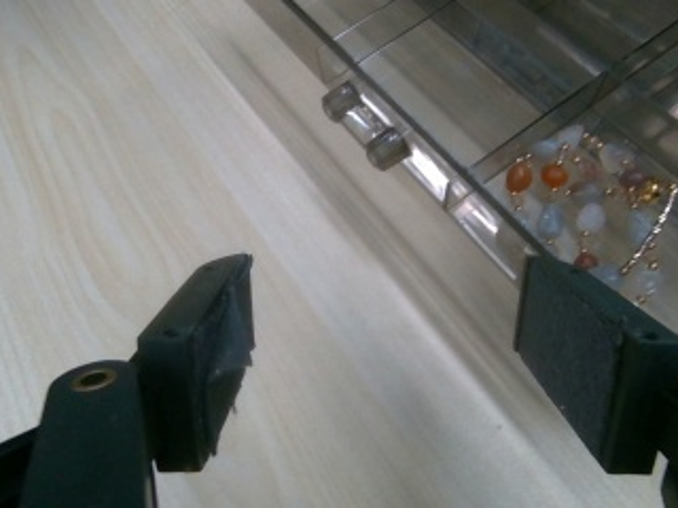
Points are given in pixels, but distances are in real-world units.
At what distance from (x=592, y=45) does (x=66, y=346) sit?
0.264m

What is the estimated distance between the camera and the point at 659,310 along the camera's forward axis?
164mm

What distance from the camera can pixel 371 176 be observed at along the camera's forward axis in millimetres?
191

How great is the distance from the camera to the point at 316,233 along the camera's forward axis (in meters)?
0.180

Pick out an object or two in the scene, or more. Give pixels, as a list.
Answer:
- small clear handle [367, 125]

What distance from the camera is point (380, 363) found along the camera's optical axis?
0.158m

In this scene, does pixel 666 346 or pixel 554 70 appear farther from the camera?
pixel 554 70

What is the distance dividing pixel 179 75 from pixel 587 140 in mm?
179

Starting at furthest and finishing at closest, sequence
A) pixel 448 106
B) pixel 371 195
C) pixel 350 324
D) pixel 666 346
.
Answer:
pixel 448 106, pixel 371 195, pixel 350 324, pixel 666 346

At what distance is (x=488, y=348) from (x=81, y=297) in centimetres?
14.8

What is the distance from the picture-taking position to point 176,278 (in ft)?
0.567

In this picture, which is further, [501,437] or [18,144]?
[18,144]

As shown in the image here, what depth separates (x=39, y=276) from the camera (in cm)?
17.4

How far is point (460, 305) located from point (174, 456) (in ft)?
0.392

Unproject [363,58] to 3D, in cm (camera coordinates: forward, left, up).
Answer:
(22.1, -1.2, 9.4)

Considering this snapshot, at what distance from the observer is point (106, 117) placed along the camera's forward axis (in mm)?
208

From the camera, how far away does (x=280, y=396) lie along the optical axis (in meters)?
0.153

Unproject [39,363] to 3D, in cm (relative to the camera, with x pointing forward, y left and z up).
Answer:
(16.0, 10.4, -3.8)
